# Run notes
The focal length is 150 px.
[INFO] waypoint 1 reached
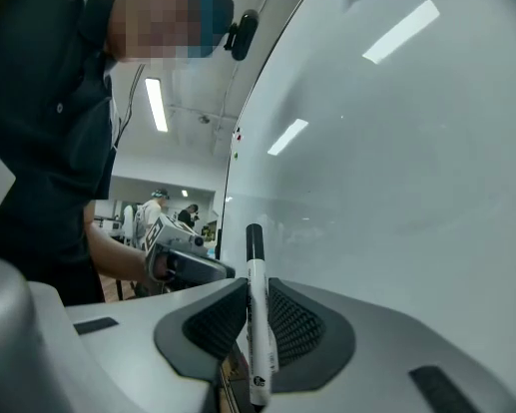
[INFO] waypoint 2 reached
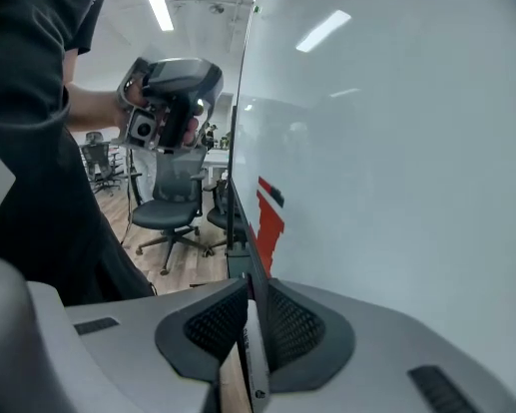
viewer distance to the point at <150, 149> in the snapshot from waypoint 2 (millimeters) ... 183
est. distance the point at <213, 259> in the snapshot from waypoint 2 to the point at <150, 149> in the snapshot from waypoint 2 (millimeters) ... 1404
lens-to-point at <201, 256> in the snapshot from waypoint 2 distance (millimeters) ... 1425
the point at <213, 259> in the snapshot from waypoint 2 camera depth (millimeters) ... 1417
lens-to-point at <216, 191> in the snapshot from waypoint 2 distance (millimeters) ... 1289
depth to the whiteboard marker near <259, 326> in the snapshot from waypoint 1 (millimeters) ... 94
